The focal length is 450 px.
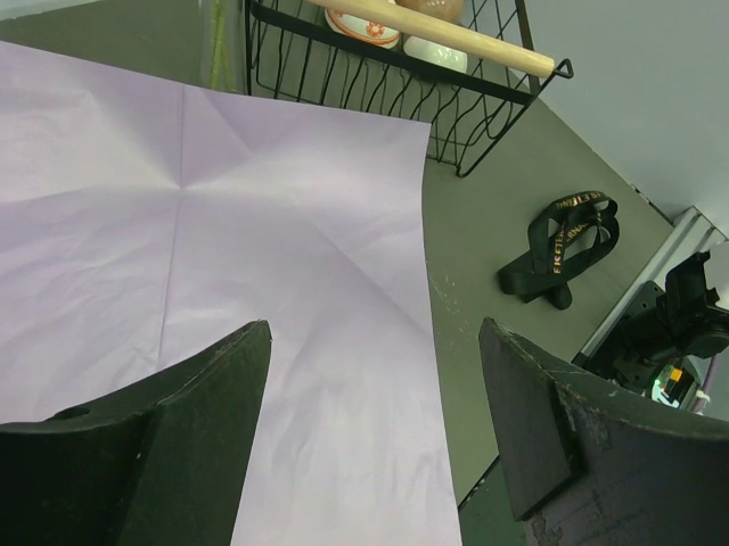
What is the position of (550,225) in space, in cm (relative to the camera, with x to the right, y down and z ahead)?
(24.2, -6.5, 59.6)

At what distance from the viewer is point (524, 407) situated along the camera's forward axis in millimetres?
104

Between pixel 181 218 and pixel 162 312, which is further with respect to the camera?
pixel 181 218

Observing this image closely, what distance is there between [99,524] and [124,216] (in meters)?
0.429

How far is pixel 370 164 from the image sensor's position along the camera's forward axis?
1.685 feet

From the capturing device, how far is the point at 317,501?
1.231 feet

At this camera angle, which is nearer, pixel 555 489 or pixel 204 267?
pixel 555 489

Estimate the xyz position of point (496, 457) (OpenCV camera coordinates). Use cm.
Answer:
(12.5, 18.3, 44.0)

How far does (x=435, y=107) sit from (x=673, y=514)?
64.2cm

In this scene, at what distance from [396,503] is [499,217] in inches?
14.51

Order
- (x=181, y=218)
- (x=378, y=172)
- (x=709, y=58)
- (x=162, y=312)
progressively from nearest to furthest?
(x=162, y=312) → (x=181, y=218) → (x=378, y=172) → (x=709, y=58)

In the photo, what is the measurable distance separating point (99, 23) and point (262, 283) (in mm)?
392

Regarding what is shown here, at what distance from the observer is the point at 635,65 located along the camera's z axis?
0.649m

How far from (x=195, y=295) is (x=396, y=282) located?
208 mm

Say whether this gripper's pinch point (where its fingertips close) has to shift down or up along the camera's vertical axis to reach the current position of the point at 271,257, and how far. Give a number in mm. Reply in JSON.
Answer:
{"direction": "up", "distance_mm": 36}

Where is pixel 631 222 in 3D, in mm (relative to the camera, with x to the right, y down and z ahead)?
(393, -78, 664)

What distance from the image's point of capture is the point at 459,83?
0.442 m

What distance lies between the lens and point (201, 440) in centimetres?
9.3

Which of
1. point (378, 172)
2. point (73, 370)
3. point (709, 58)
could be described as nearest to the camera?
point (73, 370)

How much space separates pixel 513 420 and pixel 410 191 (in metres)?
0.442

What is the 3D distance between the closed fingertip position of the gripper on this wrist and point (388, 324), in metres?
0.321

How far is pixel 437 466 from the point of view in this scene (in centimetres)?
41.8

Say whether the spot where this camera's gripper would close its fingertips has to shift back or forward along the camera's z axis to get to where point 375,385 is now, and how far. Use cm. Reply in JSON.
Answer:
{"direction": "forward", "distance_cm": 28.6}

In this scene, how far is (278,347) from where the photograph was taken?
16.64 inches

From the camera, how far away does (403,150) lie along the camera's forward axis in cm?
51.9

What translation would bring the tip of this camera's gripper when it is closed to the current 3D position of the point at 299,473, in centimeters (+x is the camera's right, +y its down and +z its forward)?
(-6.2, 15.3, 23.1)

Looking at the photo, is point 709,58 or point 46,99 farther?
point 709,58
